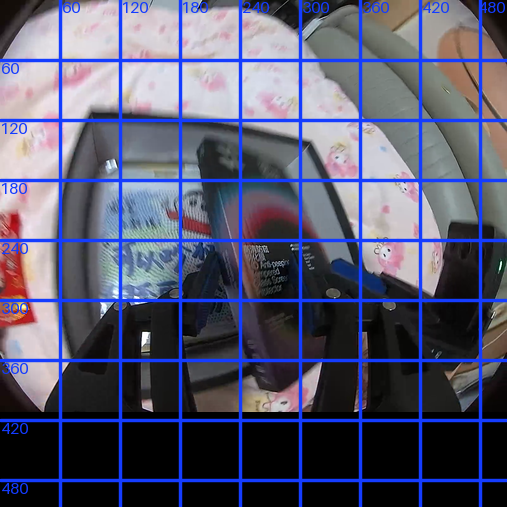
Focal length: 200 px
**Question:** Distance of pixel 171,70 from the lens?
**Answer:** The image puts pixel 171,70 at a depth of 12.3 in.

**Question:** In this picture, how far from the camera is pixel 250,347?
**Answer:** The z-distance from the camera to pixel 250,347 is 3.8 in.

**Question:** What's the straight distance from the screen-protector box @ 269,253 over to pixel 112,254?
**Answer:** The segment joining the screen-protector box @ 269,253 and pixel 112,254 has a length of 5.6 in.

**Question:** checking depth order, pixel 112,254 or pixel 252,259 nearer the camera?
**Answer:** Out of pixel 112,254 and pixel 252,259, closest to the camera is pixel 252,259.

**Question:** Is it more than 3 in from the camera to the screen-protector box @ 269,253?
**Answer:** Yes

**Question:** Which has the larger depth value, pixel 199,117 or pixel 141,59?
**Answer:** When pixel 199,117 and pixel 141,59 are compared by camera distance, the farther is pixel 141,59.

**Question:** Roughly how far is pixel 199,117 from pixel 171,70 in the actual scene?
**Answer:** Going straight from pixel 199,117 to pixel 171,70 covers 10.2 in.

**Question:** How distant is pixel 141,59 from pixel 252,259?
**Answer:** Pixel 252,259 and pixel 141,59 are 18.1 in apart.

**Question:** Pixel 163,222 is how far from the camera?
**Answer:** The camera is separated from pixel 163,222 by 7.1 in.

